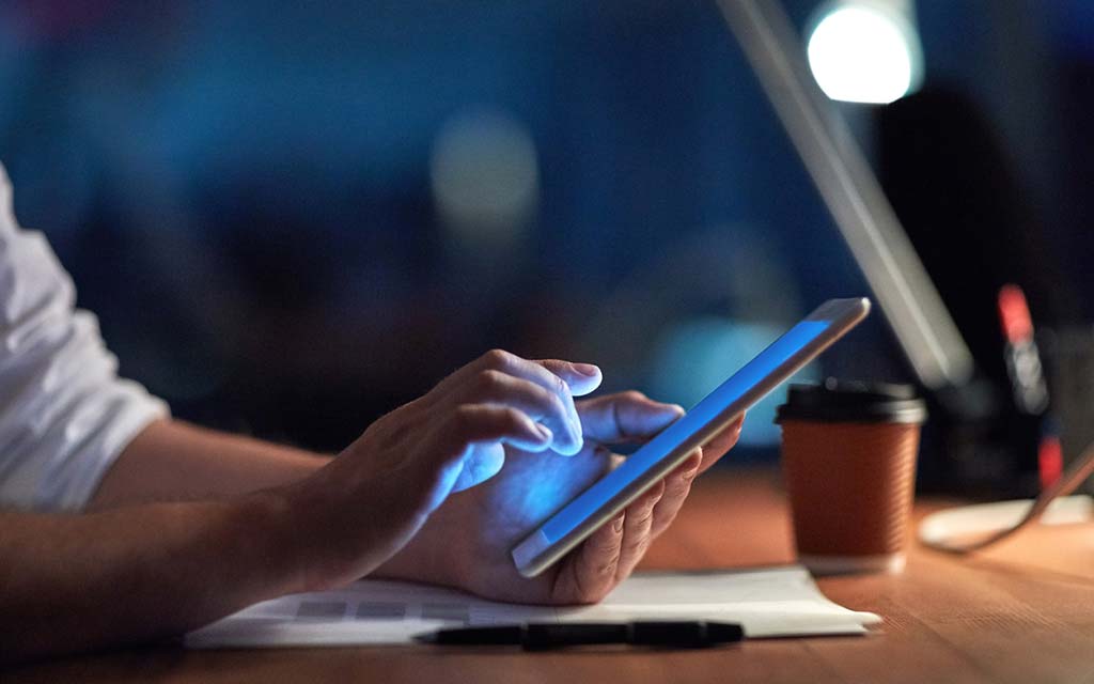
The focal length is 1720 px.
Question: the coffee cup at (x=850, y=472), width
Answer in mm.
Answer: ~70 mm

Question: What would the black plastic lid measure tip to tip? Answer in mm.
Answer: ~79 mm

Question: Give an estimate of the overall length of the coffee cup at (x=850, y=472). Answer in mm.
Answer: ~103 mm

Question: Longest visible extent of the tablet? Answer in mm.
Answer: ~187 mm

